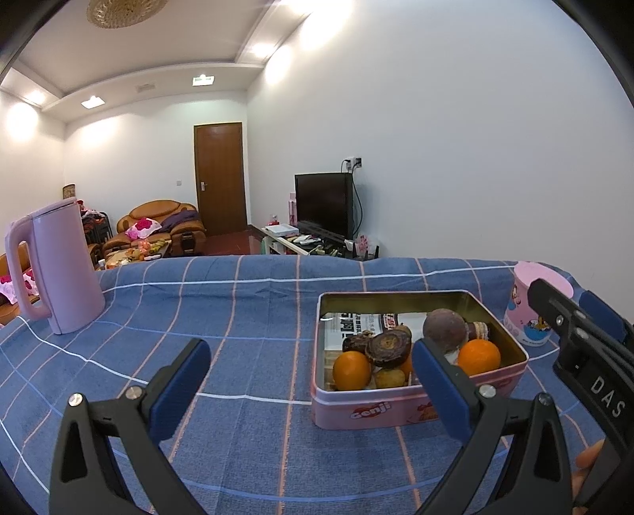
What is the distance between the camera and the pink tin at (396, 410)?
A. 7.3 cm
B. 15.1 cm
B.
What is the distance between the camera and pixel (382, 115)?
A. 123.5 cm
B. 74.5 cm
A.
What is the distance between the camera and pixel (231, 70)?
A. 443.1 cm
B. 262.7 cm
B.
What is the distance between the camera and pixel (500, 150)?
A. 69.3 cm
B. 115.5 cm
A.
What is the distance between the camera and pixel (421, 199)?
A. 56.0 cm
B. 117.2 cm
B.
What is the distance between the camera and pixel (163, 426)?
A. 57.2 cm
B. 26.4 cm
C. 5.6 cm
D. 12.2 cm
C.
